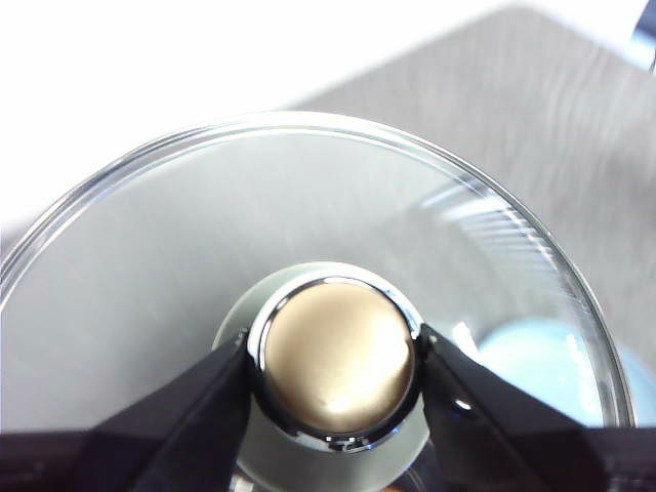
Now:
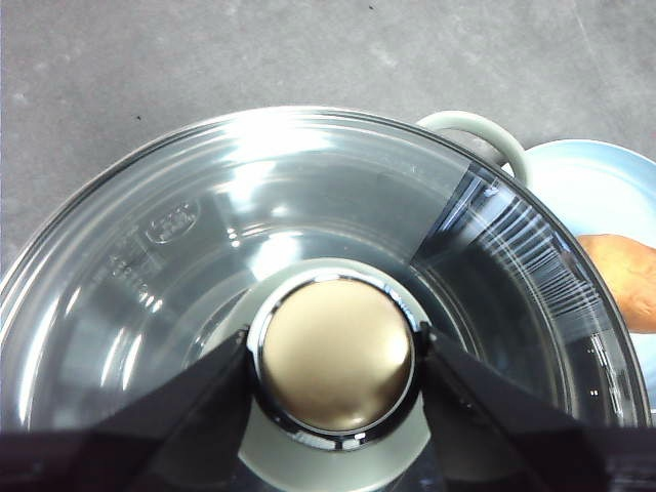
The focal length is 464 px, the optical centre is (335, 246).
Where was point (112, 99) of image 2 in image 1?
[217, 314]
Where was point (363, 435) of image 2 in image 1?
moved
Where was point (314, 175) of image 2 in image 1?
hidden
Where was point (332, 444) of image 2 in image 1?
moved
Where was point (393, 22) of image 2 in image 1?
[400, 242]
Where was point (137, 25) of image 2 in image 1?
[232, 261]
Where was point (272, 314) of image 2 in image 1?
moved
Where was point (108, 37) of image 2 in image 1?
[213, 271]
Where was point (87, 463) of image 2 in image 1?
on the gripper
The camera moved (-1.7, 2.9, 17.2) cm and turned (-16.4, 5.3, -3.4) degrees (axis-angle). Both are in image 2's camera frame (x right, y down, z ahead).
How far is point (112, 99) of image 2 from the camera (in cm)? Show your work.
In image 1: (217, 314)
Lens distortion: small
Corrected for the turn = (217, 314) rotated by (16.4, -5.3, 3.4) degrees = (170, 172)
Shift in y = 172 - 99 = 73 px
Pixels from centre = 172 - 246 = -74 px
Depth = (focal length · move down - pixels from centre · move ahead) / shift = (464 · 2.9 - (-74) · 17.2) / 73 = (1345.6 - (-1272.8)) / 73 = 2618.4 / 73 = 35.9 cm
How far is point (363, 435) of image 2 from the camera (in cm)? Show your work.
In image 1: it moved, so can't triangulate
Depth ≈ 10.7 cm
